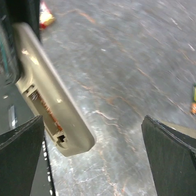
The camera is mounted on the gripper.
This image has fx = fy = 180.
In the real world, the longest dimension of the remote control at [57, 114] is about 111 mm.
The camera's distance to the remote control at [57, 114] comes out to 156 mm.
